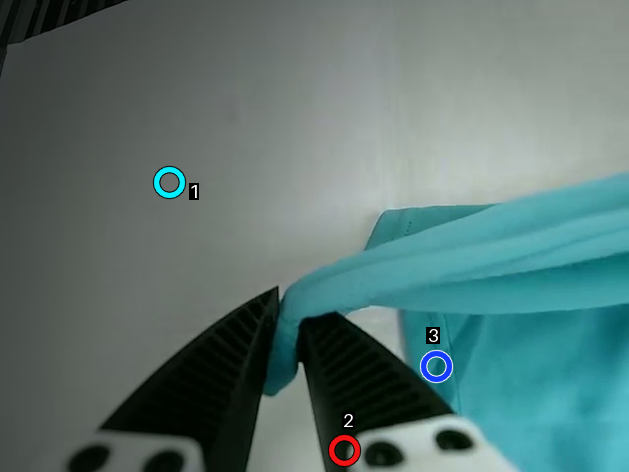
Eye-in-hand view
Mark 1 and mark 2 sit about 27.5 cm from each other.
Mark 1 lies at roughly 32.0 cm from the camera.
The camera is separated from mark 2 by 8.0 cm.
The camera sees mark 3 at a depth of 20.4 cm.
